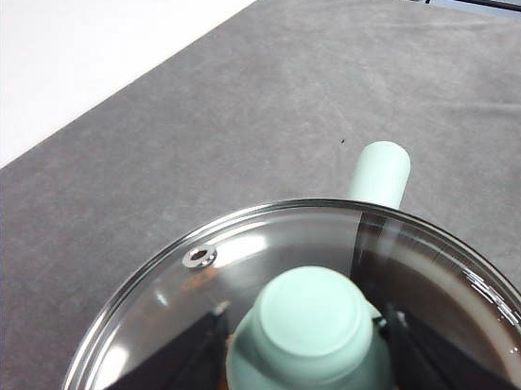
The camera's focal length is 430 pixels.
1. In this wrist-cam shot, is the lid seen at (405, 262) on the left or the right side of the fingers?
right
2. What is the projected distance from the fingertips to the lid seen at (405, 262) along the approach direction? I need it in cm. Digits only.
4.7
